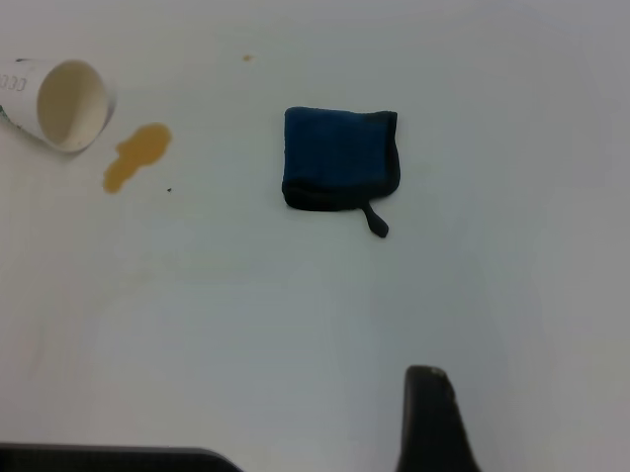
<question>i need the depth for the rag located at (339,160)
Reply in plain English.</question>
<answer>Maybe 58.6 centimeters.</answer>
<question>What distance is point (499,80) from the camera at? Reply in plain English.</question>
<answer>The depth is 65.6 centimeters.</answer>
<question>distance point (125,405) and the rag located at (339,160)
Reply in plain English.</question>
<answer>28.7 centimeters</answer>
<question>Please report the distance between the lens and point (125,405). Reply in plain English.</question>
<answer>48.1 centimeters or so.</answer>
